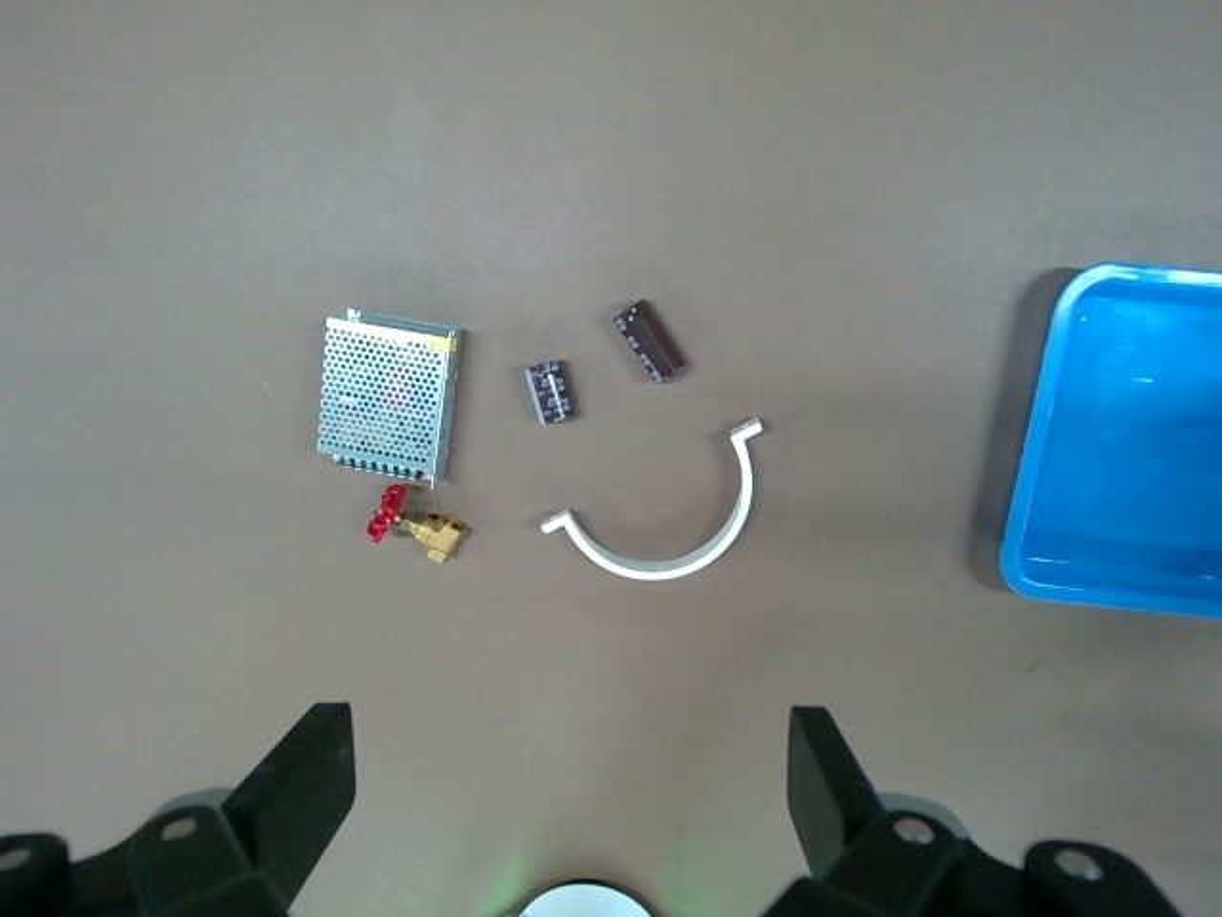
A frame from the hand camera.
Question: check: width of the perforated metal box at pixel (388, 367) < 8 cm?
A: No
B: Yes
Answer: A

Question: The blue tray at pixel (1114, 526) is how far from the camera?
A: 207 cm
B: 381 cm
C: 61 cm
D: 112 cm
Answer: C

Question: From the camera, how far is the perforated metal box at pixel (388, 367)?
A: 27 cm
B: 274 cm
C: 58 cm
D: 126 cm
Answer: C

Question: Can you estimate how far the blue tray at pixel (1114, 526) is from the perforated metal box at pixel (388, 367)?
A: 60 cm
B: 41 cm
C: 27 cm
Answer: A

